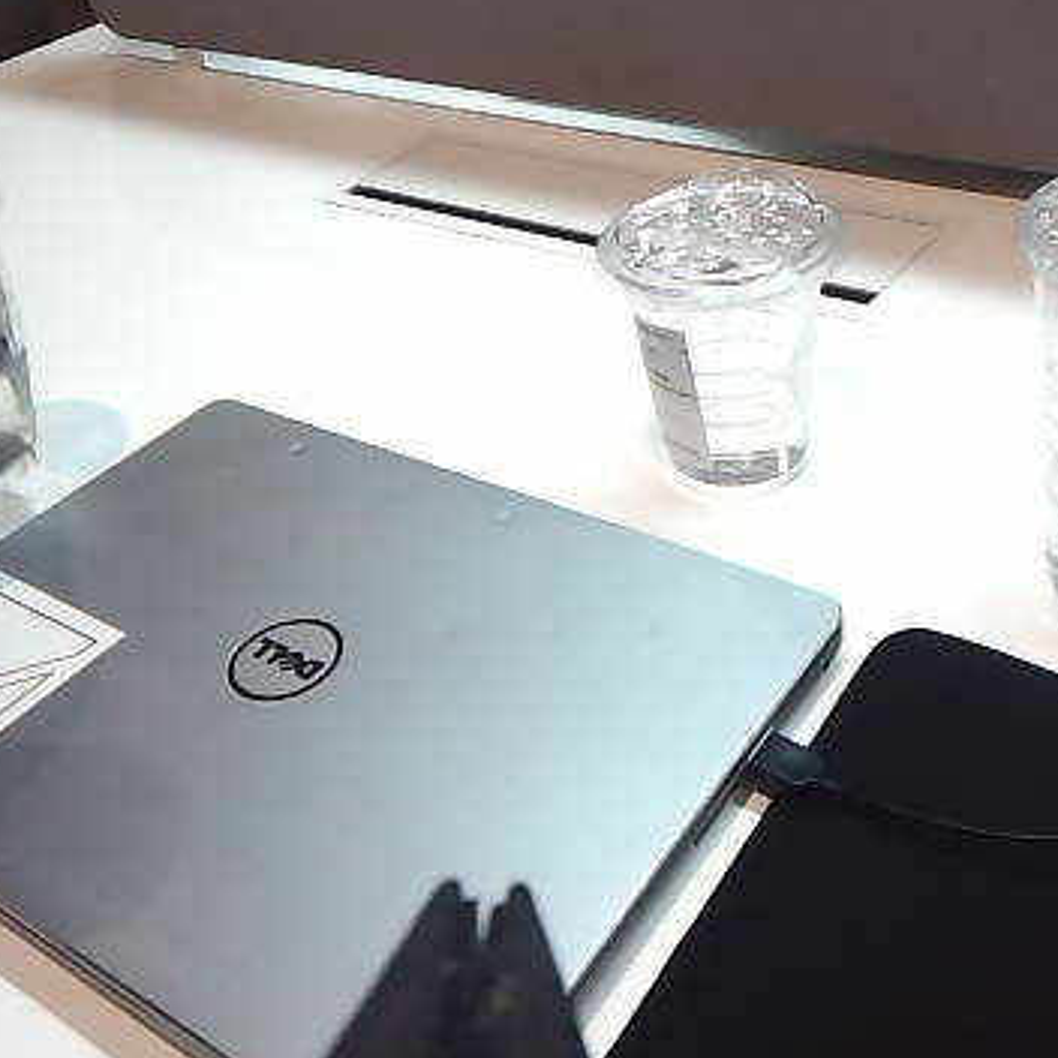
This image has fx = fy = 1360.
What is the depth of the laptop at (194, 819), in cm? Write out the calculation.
Actual size ≈ 23.8 cm
Opposite edges: (53, 1008), (455, 472)
Size in pixels = sqrt((455 - 53)^2 + (1008 - 472)^2) = 670 px
Depth = focal length * actual size / size in pixels = 1360 * 23.8 / 670 = 48.3 cm
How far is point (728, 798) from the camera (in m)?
0.422
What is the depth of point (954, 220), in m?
0.743
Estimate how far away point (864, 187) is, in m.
0.787
